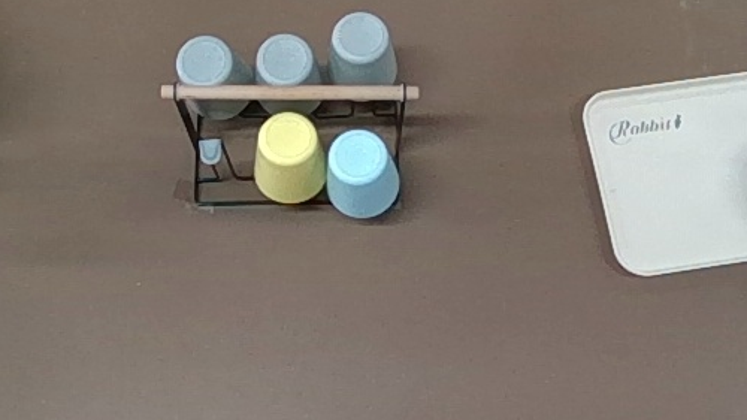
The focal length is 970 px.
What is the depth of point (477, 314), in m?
1.065
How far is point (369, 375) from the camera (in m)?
1.045
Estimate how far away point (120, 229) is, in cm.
110.0
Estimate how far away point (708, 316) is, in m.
1.064
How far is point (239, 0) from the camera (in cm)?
119.0
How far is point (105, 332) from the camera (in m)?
1.061
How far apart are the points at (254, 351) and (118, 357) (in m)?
0.146
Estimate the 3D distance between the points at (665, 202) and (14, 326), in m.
0.737
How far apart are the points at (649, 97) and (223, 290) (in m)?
0.542
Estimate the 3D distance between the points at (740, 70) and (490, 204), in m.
0.344
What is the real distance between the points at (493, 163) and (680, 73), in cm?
25.2
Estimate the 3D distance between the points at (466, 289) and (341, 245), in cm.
14.7
